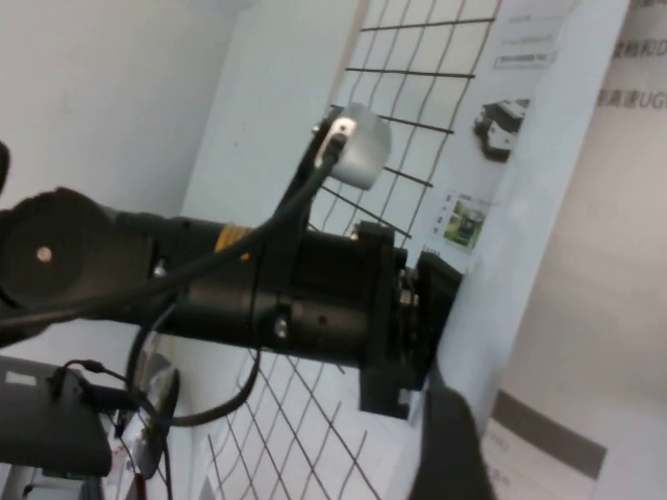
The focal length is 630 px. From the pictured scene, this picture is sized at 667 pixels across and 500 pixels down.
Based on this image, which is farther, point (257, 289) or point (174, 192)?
point (174, 192)

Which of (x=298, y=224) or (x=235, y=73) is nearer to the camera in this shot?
(x=298, y=224)

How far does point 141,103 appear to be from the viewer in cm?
131.6

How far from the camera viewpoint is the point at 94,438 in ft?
2.858

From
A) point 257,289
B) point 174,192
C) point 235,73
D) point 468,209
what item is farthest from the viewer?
point 174,192

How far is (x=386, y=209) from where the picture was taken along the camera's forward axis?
1.732 ft

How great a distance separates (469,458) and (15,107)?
135.3 centimetres

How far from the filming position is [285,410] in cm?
60.2

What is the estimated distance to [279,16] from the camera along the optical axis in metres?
0.973

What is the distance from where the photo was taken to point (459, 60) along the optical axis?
1.574 feet

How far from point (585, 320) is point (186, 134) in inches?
46.93

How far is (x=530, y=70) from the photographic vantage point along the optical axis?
39.1 cm

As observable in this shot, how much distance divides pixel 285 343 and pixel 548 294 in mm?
135

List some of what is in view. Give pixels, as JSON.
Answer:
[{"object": "page", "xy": [543, 207]}]

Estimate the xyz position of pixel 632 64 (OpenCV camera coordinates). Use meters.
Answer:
(0.145, -0.096, 0.307)

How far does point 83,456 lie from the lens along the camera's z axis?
0.813 m

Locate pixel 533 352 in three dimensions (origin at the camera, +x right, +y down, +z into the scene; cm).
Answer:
(10.2, 4.5, 32.1)

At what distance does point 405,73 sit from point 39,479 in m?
3.036
